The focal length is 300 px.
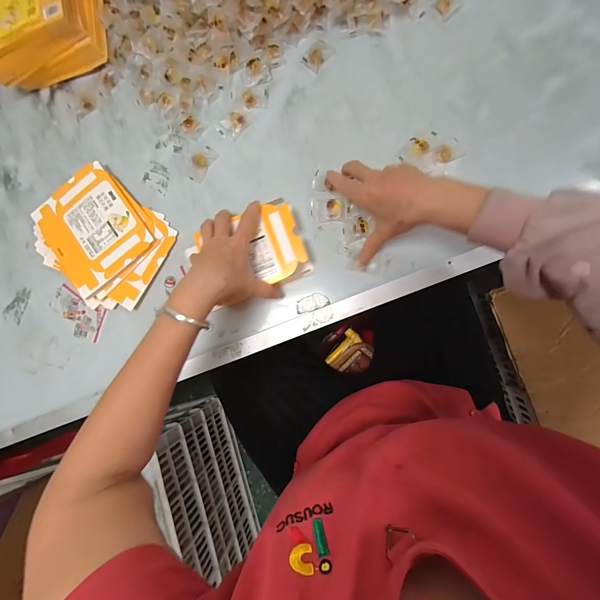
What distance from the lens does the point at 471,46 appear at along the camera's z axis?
1.315 feet

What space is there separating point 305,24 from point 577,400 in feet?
2.172

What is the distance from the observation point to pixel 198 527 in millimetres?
755

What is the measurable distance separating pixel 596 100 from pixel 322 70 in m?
0.348

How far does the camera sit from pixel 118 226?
0.451 m

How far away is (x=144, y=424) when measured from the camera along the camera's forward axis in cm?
27.2

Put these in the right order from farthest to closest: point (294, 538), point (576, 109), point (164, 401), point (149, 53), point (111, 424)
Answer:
1. point (149, 53)
2. point (576, 109)
3. point (164, 401)
4. point (111, 424)
5. point (294, 538)

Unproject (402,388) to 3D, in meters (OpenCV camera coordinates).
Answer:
(0.137, 0.119, 0.406)

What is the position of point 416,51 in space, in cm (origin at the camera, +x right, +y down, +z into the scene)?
(16.1, -34.3, 41.6)

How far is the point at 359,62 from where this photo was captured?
1.401 feet

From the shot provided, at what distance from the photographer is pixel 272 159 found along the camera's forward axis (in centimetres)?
44.1

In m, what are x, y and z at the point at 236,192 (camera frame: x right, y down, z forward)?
(-0.094, -0.159, 0.445)

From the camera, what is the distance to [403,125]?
1.359ft

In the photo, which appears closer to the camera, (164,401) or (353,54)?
(164,401)

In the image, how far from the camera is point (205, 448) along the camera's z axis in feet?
2.949

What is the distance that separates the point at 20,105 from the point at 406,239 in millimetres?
684

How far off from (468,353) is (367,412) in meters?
0.195

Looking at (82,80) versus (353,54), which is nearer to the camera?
(353,54)

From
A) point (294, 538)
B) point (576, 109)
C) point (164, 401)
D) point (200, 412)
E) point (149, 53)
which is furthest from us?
point (200, 412)

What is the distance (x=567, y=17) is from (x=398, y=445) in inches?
22.23

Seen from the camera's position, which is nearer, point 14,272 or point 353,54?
point 353,54

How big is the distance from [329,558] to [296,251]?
305 mm

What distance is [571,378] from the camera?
1.436 ft
